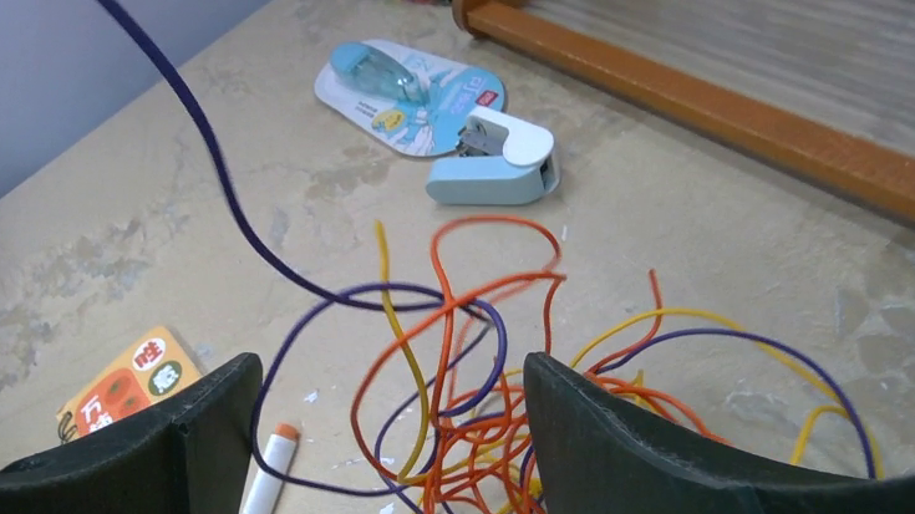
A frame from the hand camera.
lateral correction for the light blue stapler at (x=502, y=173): Right
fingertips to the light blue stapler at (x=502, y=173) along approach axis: 14 centimeters
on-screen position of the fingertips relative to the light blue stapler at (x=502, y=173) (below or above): Below
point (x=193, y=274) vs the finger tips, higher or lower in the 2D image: Higher
